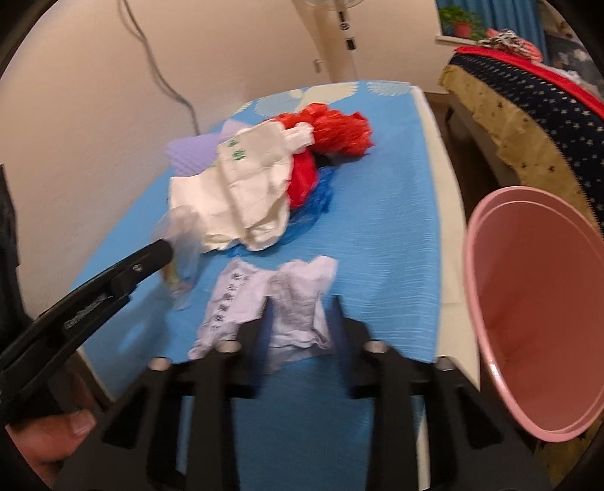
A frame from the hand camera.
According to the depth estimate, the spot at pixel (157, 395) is 4.9 centimeters from the camera.
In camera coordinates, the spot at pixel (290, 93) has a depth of 50.7 centimeters.
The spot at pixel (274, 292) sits 13.1 centimeters from the camera.
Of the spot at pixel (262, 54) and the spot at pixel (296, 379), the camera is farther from the spot at pixel (262, 54).
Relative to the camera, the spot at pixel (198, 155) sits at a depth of 23.9 centimeters.
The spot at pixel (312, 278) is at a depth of 13.0 centimeters.
